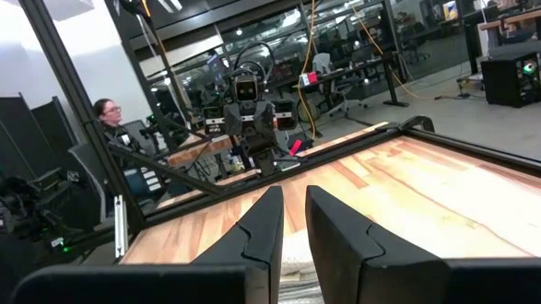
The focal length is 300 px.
The point at [382, 84] lies at roughly 5.21 m from the camera.
The point at [373, 43] appears at a camera distance of 4.68 m.
The point at [259, 35] sits 4.63 m from the camera.
The distance between the lens and the point at [91, 24] is 3.33 m.
The distance between the lens and the point at [284, 43] is 4.67 m.
Looking through the camera, the point at [123, 85] is about 3.43 m away.
The point at [233, 40] has a depth from the camera of 4.61 m.
